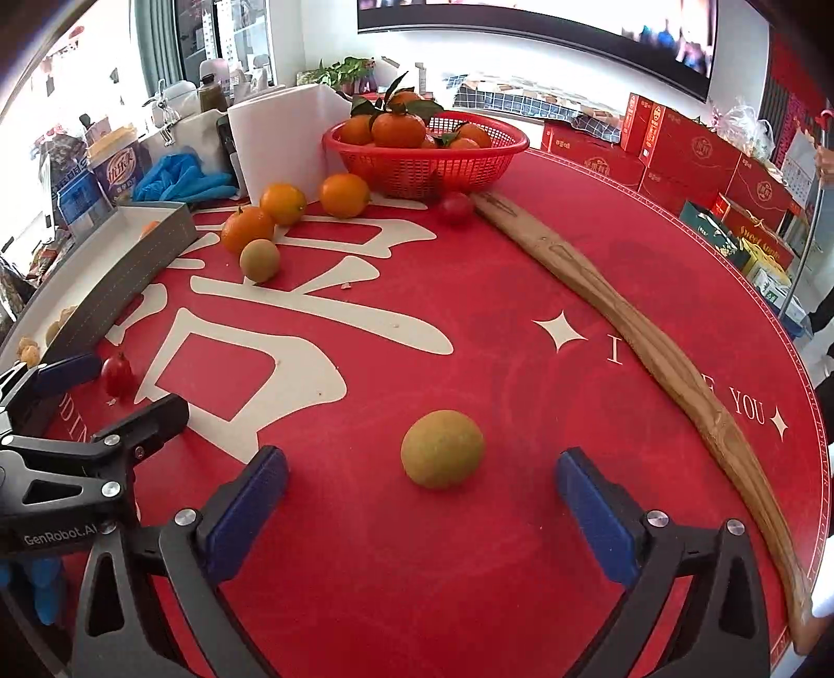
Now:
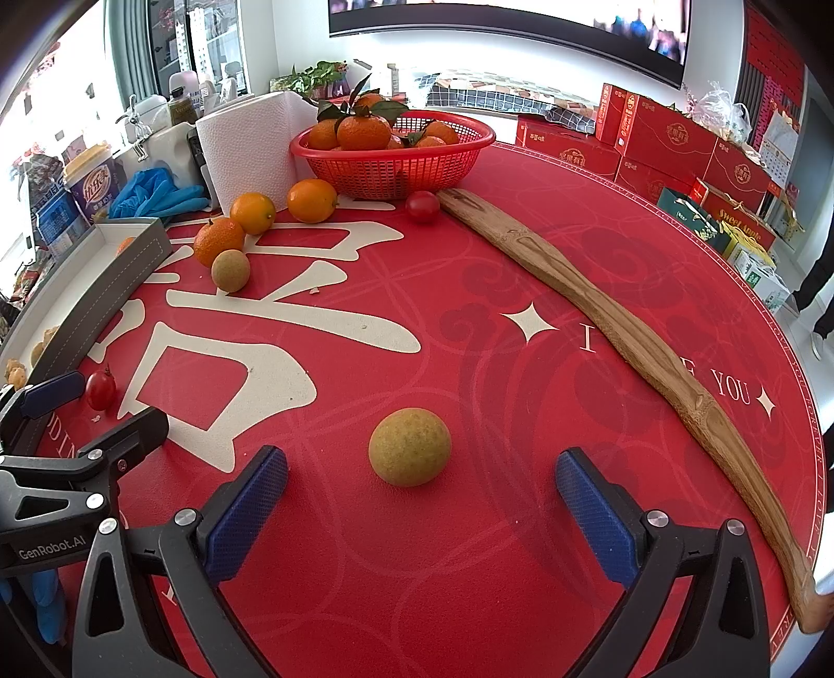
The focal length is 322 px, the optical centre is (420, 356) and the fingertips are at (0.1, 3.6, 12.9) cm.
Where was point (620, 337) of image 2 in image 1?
[646, 351]
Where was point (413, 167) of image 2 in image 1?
[448, 167]
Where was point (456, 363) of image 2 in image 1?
[488, 367]
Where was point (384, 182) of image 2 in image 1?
[418, 181]
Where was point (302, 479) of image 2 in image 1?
[327, 476]
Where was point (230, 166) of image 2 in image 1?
[260, 156]
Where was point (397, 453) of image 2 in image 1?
[432, 455]
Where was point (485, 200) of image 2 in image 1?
[517, 204]
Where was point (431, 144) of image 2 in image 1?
[465, 146]
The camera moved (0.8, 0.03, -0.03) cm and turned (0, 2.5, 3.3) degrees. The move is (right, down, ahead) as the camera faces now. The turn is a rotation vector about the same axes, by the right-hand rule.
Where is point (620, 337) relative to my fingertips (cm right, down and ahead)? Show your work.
Match in image 1: (646, 351)
Lens distortion: too large to triangulate
Depth by eye: about 14.1 cm
Right of the camera: about 10.2 cm
Down from the camera: about -0.9 cm
Offset = (right, down, depth) - fingertips = (10.2, -0.9, 14.1) - (0.1, 3.6, 12.9) = (10.1, -4.5, 1.2) cm
Between the fingers? no
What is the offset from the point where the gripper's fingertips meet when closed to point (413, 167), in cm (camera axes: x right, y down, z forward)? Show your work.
Match in image 1: (448, 167)
Lens distortion: too large to triangulate
Depth by eye: about 19.1 cm
Right of the camera: about -0.5 cm
Down from the camera: about -12.8 cm
Offset = (right, down, depth) - fingertips = (-0.5, -12.8, 19.1) - (0.1, 3.6, 12.9) = (-0.6, -16.4, 6.2) cm
Between the fingers? no
